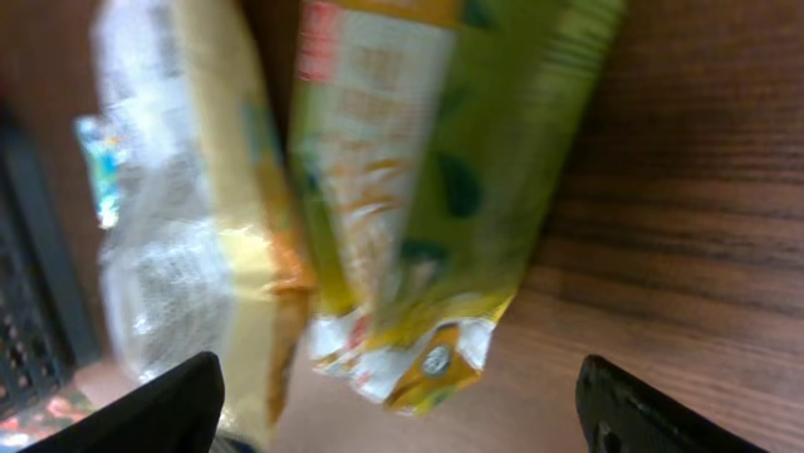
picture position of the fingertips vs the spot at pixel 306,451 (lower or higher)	higher
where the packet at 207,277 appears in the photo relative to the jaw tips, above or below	above
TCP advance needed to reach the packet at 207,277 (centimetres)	7.7
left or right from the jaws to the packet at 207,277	left
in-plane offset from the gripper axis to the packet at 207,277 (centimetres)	left: 8.2 / down: 2.2
